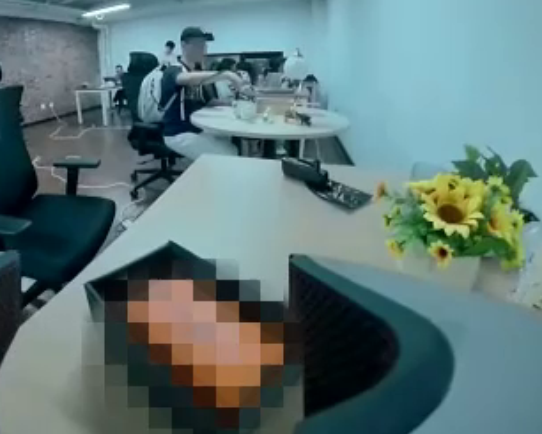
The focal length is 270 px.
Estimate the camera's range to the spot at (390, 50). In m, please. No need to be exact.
1.9
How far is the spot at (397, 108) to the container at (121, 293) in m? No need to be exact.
2.2
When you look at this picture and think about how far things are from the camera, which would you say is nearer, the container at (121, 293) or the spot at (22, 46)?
container at (121, 293)
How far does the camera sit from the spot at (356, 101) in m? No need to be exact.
3.0
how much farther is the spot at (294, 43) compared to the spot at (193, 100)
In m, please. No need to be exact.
3.2
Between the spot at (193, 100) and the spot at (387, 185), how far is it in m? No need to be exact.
1.6
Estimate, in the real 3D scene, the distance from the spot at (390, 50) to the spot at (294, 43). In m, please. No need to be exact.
3.9
